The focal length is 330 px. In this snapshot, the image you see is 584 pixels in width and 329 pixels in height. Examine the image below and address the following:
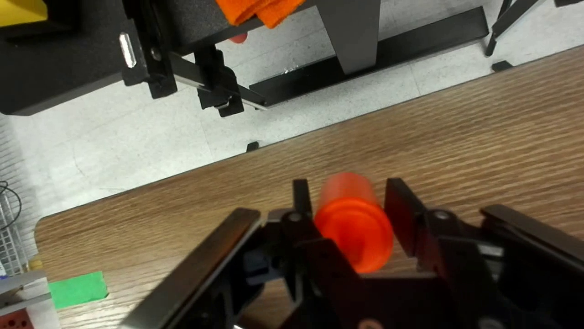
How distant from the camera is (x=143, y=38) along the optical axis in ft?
0.621

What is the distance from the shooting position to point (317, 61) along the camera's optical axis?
2.931 feet

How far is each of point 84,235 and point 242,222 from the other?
23.9 centimetres

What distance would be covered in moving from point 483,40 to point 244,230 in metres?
0.915

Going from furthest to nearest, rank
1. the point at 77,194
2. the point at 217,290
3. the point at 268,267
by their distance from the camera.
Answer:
the point at 77,194 > the point at 268,267 > the point at 217,290

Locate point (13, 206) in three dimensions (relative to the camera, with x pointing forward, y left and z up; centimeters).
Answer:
(121.0, 100.6, -14.7)

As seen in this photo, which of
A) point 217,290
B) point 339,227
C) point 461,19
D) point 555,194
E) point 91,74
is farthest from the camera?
point 461,19

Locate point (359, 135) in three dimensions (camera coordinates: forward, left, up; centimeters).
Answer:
(24.4, -4.9, 2.2)

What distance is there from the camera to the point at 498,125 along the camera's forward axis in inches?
8.88

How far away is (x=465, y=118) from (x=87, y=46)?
27.2 cm

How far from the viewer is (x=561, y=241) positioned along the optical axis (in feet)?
0.362

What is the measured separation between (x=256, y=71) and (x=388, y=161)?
0.774 metres

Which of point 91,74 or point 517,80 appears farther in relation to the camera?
point 91,74

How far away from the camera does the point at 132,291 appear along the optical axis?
11.23 inches

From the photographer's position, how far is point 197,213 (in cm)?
26.9

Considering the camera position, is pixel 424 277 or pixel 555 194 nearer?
pixel 424 277

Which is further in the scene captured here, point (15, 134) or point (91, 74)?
point (15, 134)

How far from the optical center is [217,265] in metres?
0.098

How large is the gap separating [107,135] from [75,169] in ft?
0.599

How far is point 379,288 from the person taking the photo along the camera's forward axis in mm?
90

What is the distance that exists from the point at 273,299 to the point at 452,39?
77.5 cm

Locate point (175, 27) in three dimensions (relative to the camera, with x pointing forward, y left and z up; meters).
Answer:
(0.230, 0.080, 0.095)

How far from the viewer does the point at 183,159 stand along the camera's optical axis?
102.8 cm
